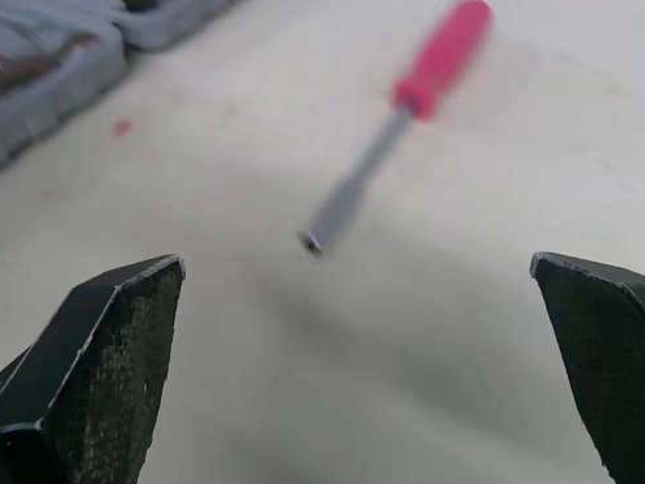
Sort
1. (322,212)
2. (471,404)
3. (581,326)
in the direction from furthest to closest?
(322,212) > (471,404) > (581,326)

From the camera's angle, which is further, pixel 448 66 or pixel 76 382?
pixel 448 66

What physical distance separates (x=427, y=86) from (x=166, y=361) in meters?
0.171

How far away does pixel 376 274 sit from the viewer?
0.527 feet

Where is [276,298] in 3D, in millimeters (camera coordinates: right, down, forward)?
(-14, 17, 154)

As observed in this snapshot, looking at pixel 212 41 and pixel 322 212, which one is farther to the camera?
pixel 212 41

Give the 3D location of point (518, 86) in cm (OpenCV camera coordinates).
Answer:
(8.5, -6.8, 22.3)

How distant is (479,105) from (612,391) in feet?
0.534

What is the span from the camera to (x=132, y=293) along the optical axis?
0.075m

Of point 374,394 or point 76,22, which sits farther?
point 76,22

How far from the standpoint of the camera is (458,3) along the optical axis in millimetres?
250

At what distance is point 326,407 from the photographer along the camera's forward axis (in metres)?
0.126

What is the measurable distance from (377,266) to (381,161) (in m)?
0.051

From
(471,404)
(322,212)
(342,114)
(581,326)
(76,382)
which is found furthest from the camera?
(342,114)

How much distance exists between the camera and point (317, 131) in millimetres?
209

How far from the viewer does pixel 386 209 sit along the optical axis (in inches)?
7.10

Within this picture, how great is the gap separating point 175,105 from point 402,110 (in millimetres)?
100

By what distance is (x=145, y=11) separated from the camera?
0.879 feet

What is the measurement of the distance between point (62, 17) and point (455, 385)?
0.246 m

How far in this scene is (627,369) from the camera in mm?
73

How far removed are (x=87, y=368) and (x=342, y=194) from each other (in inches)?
5.26

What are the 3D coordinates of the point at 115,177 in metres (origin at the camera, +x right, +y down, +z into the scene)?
(-0.081, -0.025, 0.197)

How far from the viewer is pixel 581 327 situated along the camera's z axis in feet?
0.280
